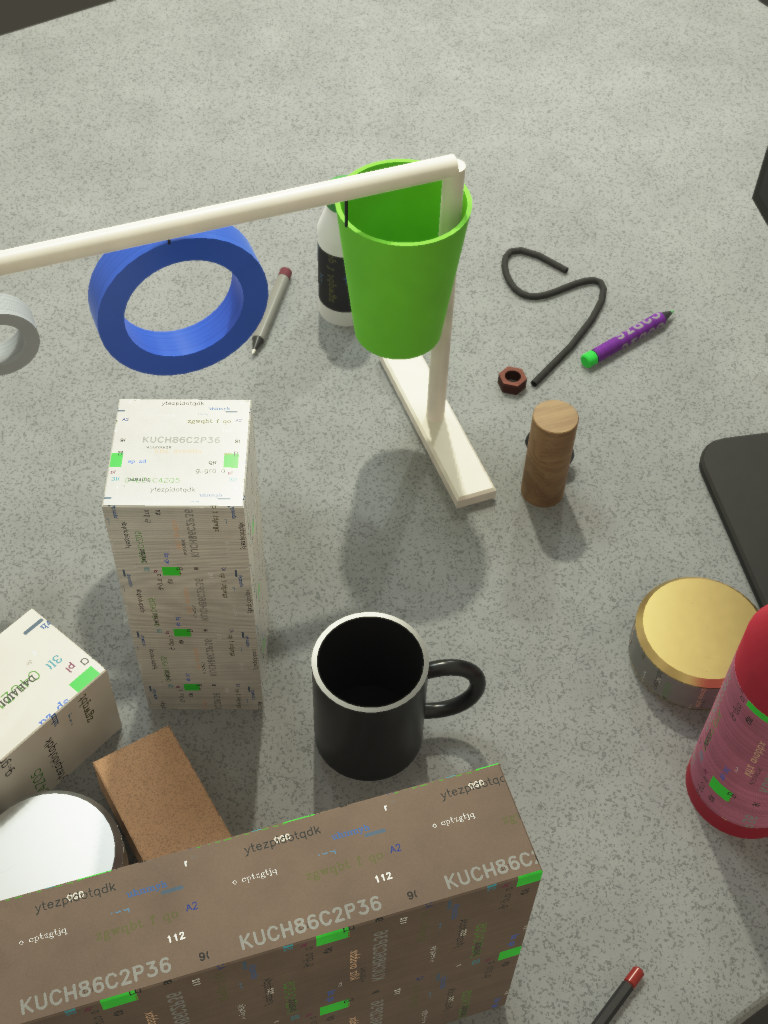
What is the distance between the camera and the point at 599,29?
1.331 m

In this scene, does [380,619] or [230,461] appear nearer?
[230,461]

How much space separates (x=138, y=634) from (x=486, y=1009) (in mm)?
286

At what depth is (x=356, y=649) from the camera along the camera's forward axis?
2.643 ft

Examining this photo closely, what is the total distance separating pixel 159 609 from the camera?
0.744 m

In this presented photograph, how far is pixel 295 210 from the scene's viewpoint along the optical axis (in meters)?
0.776

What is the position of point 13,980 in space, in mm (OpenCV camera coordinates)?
(-154, 195, 546)

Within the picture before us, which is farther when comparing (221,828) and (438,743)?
(438,743)

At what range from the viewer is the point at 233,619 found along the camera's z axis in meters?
0.752

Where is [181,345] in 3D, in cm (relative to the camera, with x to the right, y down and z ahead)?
(-13.0, -10.7, 84.6)

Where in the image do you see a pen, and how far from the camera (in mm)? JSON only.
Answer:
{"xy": [271, 308], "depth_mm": 1050}

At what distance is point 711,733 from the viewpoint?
2.461 ft

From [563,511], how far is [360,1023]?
0.401m

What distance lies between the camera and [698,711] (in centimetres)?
83.9

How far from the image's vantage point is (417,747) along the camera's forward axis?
808 mm

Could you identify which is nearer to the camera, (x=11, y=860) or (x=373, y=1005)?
(x=373, y=1005)

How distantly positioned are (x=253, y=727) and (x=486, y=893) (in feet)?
0.911

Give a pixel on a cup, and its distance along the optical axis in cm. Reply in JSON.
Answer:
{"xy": [396, 273], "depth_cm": 81.7}

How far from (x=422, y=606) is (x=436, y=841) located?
0.309 metres
